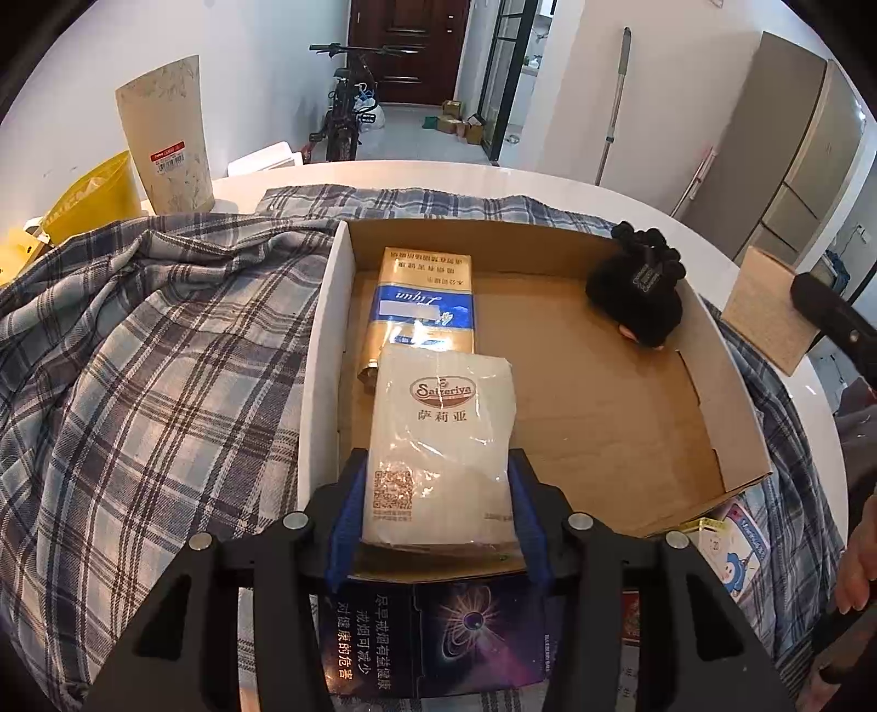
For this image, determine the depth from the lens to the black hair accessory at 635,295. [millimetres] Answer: 185
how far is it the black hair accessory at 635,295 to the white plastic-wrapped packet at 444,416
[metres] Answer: 0.155
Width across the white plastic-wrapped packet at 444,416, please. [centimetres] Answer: 4.7
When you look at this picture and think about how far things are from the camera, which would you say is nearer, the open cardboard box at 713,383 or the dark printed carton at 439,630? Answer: dark printed carton
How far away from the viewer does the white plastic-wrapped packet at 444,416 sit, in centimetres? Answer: 11.5
